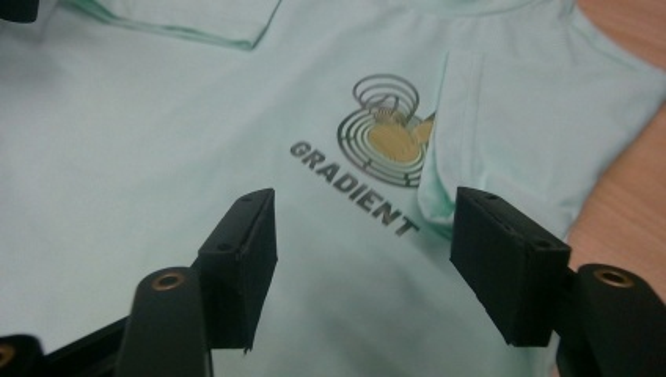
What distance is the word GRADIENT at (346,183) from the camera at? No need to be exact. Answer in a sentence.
Seen from the camera, the word GRADIENT at (346,183) lies at a depth of 0.15 meters.
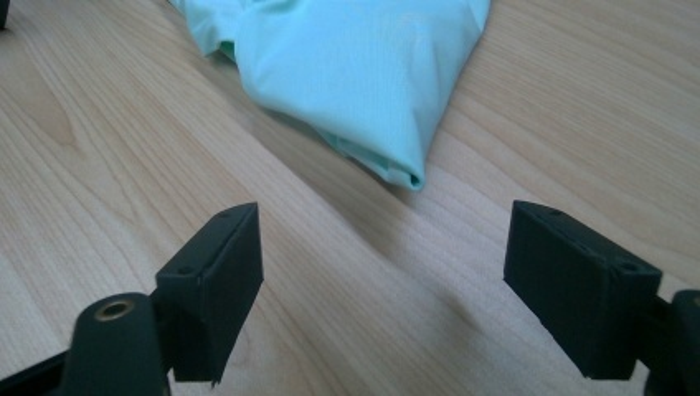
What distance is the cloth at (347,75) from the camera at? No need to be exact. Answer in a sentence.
Seen from the camera, the cloth at (347,75) lies at a depth of 0.13 meters.
